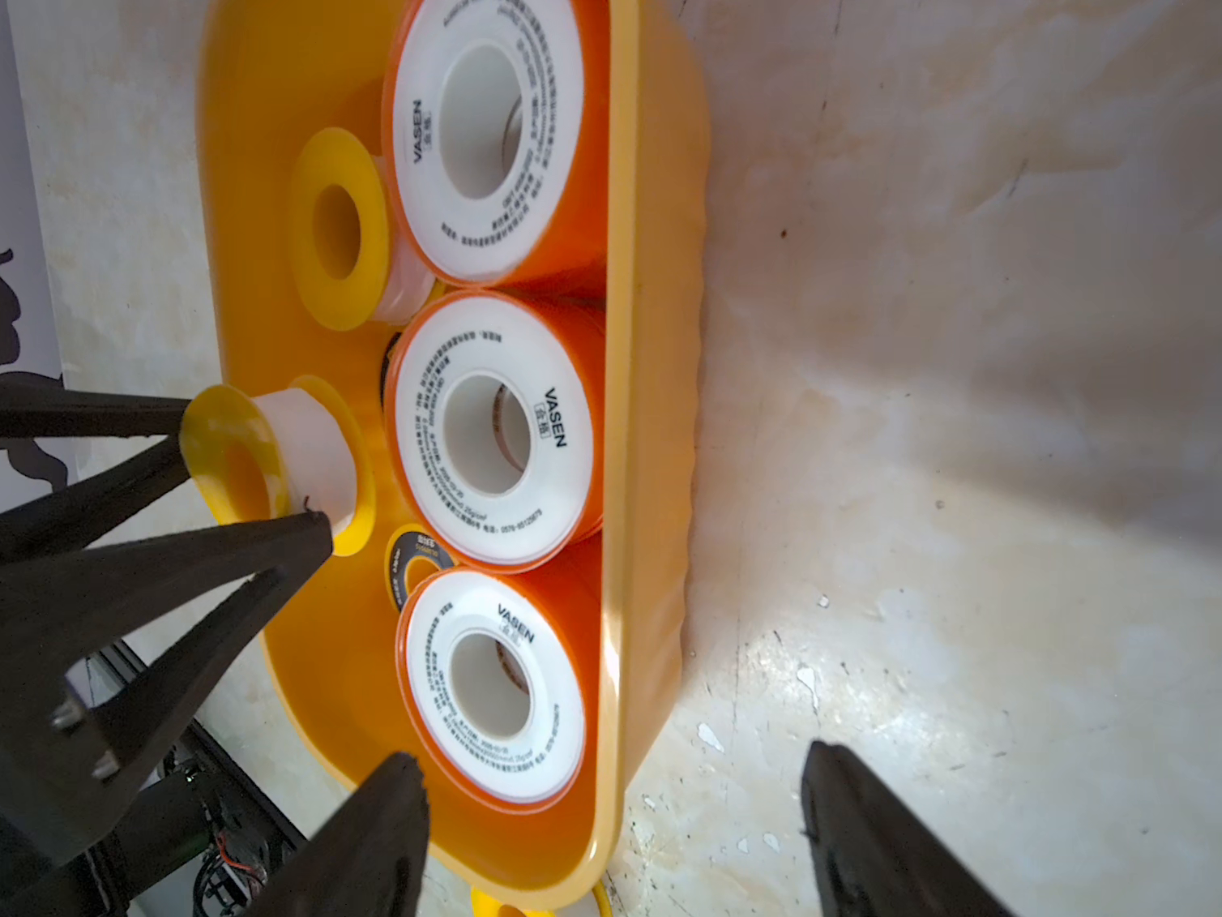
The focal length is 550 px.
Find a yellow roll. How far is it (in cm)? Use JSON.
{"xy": [361, 275], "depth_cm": 17.8}
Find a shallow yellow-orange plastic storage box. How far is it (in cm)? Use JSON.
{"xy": [291, 58], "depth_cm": 17.5}
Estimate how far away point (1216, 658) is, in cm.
11.7
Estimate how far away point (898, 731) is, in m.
0.15
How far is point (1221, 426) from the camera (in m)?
0.11
